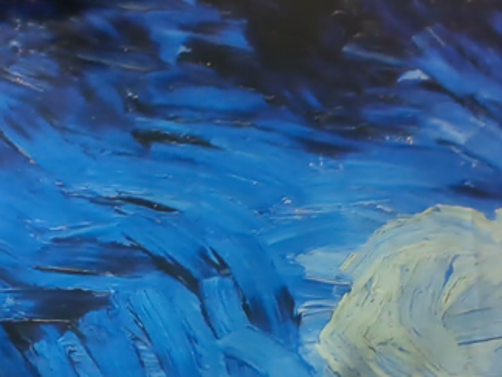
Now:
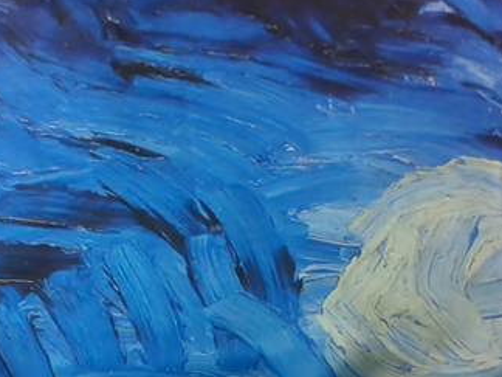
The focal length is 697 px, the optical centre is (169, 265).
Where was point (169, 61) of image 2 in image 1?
[181, 129]
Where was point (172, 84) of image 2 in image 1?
[184, 149]
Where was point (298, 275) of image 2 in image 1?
[297, 310]
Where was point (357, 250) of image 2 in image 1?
[347, 287]
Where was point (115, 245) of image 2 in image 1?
[138, 288]
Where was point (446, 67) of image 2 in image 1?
[423, 127]
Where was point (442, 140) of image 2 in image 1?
[420, 190]
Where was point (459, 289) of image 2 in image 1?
[437, 319]
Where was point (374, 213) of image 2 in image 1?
[361, 255]
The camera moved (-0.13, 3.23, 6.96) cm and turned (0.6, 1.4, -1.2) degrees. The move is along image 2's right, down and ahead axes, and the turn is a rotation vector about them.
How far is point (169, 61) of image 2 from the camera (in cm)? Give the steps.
Same point in image 1: (181, 129)
Lens distortion: small
Corrected for the turn = (181, 129) rotated by (-0.6, -1.4, 1.2) degrees = (167, 137)
Shift in y = 137 - 61 = 76 px
Pixels from centre = 137 - 265 = -128 px
Depth = (focal length * move down - pixels from centre * move ahead) / shift = (697 * 3.23 - (-128) * 6.96) / 76 = (2251.31 - (-890.88)) / 76 = 3142.19 / 76 = 41.3 cm
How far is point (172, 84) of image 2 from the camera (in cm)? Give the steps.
Same point in image 1: (184, 149)
Lens distortion: small
Corrected for the turn = (184, 149) rotated by (-0.6, -1.4, 1.2) degrees = (169, 157)
Shift in y = 157 - 84 = 73 px
Pixels from centre = 157 - 265 = -108 px
Depth = (focal length * move down - pixels from centre * move ahead) / shift = (697 * 3.23 - (-108) * 6.96) / 73 = (2251.31 - (-751.68)) / 73 = 3002.99 / 73 = 41.1 cm
